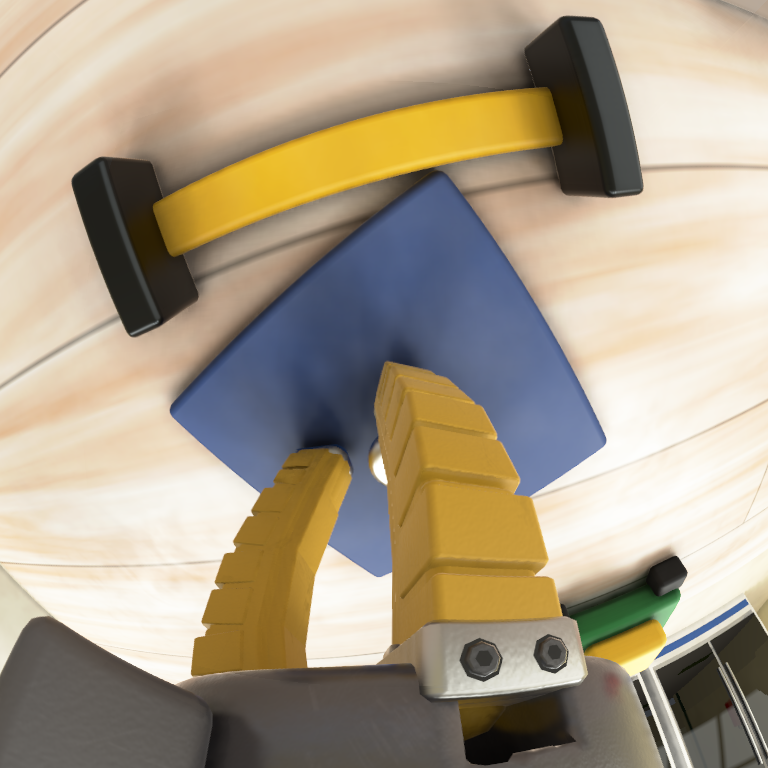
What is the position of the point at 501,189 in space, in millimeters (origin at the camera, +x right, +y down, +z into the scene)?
(39, -64, 112)

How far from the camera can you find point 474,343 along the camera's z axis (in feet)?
0.421

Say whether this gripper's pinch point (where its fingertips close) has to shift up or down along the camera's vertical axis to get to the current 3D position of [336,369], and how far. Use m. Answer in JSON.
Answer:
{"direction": "up", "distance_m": 0.030}

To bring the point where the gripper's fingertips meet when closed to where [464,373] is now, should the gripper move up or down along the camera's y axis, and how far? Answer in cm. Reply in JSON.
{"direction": "up", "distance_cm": 2.9}

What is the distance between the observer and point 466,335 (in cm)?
12.7

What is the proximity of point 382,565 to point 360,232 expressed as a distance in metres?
0.154

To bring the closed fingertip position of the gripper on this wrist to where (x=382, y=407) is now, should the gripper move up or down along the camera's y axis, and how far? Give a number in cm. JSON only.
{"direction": "up", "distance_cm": 1.9}

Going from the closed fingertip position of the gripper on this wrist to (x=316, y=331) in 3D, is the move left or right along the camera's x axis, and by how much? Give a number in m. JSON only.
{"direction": "left", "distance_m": 0.022}

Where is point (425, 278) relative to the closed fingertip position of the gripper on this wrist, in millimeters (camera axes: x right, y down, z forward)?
(13, -58, -21)

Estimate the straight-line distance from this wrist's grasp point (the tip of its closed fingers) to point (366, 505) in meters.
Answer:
0.035

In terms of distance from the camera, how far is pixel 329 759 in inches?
0.91

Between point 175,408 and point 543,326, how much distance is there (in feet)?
0.464

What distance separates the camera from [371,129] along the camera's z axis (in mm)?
93

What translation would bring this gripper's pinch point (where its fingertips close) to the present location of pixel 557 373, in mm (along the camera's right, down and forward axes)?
(65, -29, -5)

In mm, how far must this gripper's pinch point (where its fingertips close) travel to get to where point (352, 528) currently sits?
51

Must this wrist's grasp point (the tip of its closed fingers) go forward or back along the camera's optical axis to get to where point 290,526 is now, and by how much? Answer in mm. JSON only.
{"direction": "back", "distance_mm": 33}

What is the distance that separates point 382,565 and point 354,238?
0.500 ft

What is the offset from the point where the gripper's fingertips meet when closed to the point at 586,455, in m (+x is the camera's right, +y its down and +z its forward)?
(0.090, 0.007, 0.014)

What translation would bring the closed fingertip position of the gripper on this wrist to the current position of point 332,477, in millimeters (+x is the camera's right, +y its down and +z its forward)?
(-17, 6, -13)

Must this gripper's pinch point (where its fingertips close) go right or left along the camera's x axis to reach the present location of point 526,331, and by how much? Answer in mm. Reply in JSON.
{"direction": "right", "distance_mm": 50}
